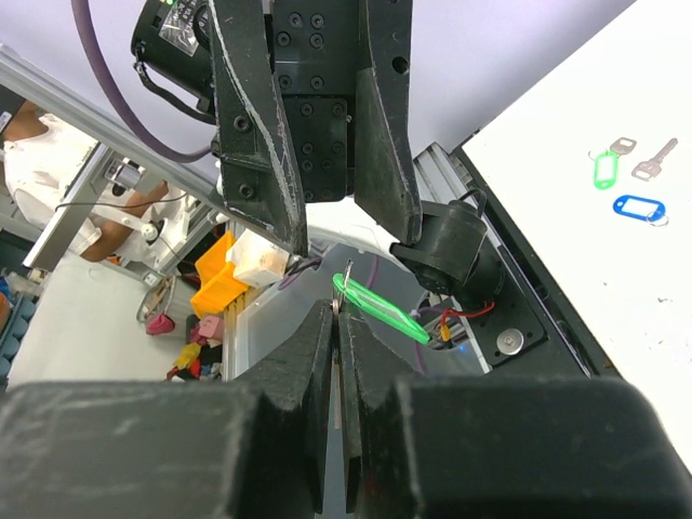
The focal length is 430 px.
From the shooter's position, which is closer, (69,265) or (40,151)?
(40,151)

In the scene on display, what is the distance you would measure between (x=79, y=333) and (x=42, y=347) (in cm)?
19.1

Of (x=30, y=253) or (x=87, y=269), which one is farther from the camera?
(x=87, y=269)

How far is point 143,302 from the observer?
8.596 feet

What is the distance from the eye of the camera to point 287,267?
0.841m

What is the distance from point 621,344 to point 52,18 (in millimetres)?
704

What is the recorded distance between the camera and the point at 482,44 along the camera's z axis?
607mm

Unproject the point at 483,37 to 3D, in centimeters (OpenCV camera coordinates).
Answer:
(19.9, -31.4, 60.0)

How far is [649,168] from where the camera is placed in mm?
441

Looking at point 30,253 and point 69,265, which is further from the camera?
point 69,265

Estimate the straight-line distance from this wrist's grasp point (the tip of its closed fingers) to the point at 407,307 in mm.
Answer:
452

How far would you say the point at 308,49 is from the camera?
7.40 inches

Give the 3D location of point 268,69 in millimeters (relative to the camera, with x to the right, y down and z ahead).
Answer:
(-29, -71, 161)

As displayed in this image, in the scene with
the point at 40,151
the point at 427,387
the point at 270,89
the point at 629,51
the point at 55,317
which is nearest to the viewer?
the point at 427,387

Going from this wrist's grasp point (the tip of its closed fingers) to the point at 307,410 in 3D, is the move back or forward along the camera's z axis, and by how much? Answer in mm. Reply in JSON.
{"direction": "back", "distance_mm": 87}

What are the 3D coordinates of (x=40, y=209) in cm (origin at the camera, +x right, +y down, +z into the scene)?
(-84.7, -13.6, 117.6)

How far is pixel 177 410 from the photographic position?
0.033 metres

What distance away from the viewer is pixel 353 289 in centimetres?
15.3

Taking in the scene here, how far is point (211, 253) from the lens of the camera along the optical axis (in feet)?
3.156

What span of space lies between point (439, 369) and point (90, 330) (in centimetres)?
230.9

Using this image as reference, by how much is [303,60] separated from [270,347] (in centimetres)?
64.9

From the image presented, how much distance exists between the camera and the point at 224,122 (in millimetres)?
183

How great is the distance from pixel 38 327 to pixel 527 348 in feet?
7.866

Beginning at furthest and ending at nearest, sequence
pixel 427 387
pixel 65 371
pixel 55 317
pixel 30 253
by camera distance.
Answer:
pixel 55 317 → pixel 65 371 → pixel 30 253 → pixel 427 387

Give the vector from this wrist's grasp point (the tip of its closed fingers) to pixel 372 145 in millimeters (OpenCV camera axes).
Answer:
(15, -65, 26)

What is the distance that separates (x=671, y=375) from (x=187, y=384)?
43.6 cm

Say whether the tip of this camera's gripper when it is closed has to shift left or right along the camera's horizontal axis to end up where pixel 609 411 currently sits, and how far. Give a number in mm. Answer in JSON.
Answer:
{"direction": "right", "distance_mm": 24}
